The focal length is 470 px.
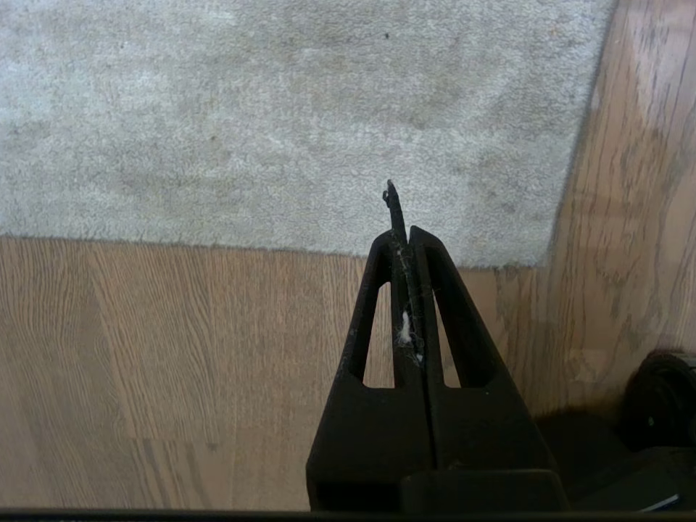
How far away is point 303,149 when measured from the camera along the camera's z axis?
441mm

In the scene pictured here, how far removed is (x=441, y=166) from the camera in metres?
0.435

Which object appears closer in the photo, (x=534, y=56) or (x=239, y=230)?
(x=534, y=56)

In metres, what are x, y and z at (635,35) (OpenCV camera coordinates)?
(0.247, -0.193, 0.392)

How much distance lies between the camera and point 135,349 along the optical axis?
0.562 metres

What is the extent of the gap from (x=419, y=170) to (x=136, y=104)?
0.873 ft

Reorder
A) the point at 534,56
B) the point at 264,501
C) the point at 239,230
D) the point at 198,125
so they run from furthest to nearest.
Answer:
the point at 264,501, the point at 239,230, the point at 198,125, the point at 534,56

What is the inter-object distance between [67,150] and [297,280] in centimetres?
25.5

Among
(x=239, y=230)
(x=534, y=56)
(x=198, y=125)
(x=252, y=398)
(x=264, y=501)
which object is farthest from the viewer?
(x=264, y=501)

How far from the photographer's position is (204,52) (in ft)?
1.356

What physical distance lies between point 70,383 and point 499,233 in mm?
549

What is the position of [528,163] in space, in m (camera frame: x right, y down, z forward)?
(0.167, -0.090, 0.427)

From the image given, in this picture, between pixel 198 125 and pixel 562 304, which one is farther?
pixel 562 304

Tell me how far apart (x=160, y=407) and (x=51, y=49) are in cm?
41.2

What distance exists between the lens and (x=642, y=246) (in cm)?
46.8

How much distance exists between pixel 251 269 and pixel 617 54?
40.2 centimetres

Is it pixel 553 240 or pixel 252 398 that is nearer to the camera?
pixel 553 240

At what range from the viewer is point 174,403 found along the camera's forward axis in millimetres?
593

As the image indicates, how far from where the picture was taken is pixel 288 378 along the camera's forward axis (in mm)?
563

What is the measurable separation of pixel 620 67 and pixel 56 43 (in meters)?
0.495

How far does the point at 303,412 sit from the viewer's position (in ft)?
1.914

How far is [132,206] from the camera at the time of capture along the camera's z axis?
18.76 inches

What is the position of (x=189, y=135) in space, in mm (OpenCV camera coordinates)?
(-147, -116, 443)
